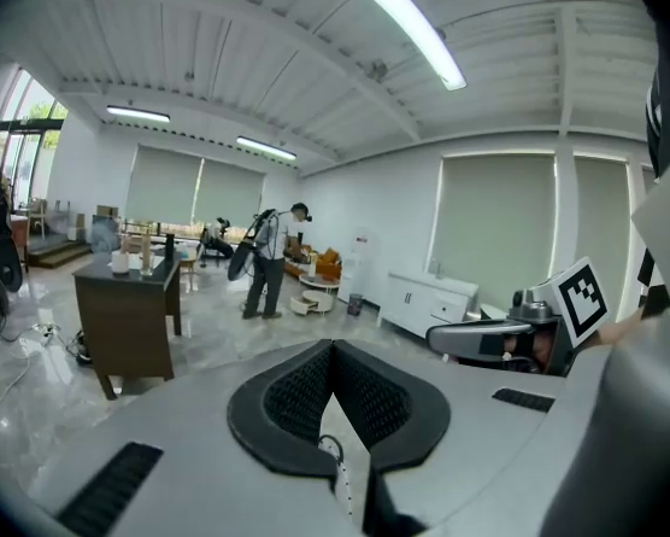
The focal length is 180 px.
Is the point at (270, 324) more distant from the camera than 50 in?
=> Yep.
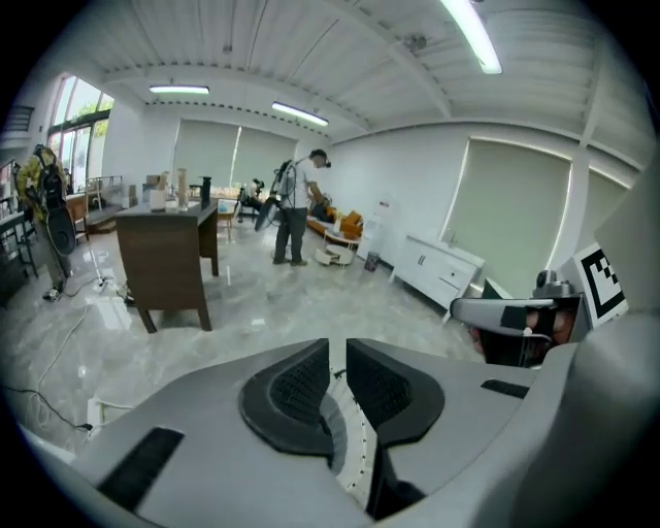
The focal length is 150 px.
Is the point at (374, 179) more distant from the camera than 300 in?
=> Nope.
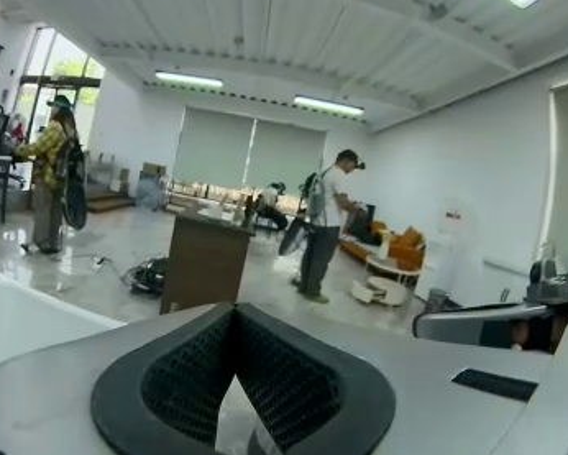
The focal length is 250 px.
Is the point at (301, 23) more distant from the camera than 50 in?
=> Yep.
